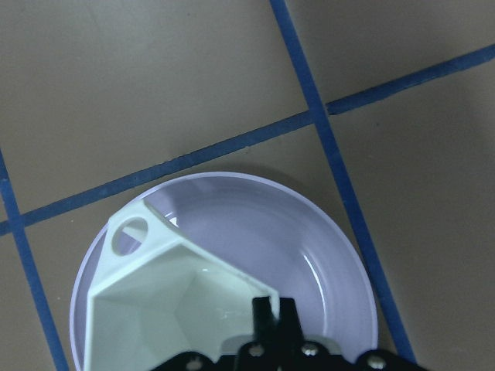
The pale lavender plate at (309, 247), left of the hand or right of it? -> The pale lavender plate at (309, 247)? right.
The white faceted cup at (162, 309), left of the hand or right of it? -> The white faceted cup at (162, 309)? left.
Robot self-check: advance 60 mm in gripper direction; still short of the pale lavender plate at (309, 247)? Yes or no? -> yes
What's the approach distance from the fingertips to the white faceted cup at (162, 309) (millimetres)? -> 42 mm from the fingertips.
